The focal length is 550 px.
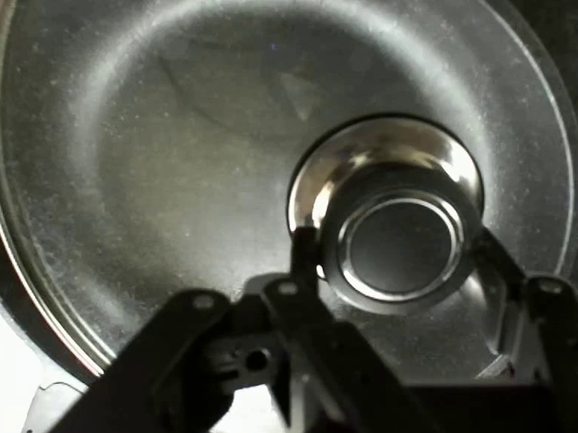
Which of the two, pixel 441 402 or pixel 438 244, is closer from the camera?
pixel 441 402

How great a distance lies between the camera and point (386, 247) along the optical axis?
0.166 meters

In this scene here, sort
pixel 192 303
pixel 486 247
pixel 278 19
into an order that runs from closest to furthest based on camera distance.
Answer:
1. pixel 192 303
2. pixel 486 247
3. pixel 278 19

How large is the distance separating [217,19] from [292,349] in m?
0.157

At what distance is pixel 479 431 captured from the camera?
0.086 meters

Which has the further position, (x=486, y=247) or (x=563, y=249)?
(x=563, y=249)

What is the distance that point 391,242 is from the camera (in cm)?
16.5

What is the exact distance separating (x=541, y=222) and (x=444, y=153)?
81 mm

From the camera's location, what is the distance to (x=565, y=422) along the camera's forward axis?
7.8 cm

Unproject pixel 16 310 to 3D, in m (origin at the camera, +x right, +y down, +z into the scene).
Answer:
(-0.131, 0.045, 0.264)

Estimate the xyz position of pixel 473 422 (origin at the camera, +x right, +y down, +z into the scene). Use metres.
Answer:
(0.029, 0.033, 0.088)

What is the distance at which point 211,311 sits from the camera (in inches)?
4.60

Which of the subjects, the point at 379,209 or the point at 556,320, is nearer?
the point at 556,320

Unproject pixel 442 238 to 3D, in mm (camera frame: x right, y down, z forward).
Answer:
(46, 6, 164)

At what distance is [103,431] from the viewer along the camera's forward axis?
84mm

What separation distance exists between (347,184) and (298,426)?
87 millimetres

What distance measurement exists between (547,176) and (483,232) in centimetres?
8.3

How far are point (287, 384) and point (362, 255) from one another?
6.2 cm

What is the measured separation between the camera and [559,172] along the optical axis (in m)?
0.221

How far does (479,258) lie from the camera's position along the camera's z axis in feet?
0.517

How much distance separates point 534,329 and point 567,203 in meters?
0.132

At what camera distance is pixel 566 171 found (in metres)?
0.220

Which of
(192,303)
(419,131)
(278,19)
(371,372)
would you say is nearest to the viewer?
(371,372)
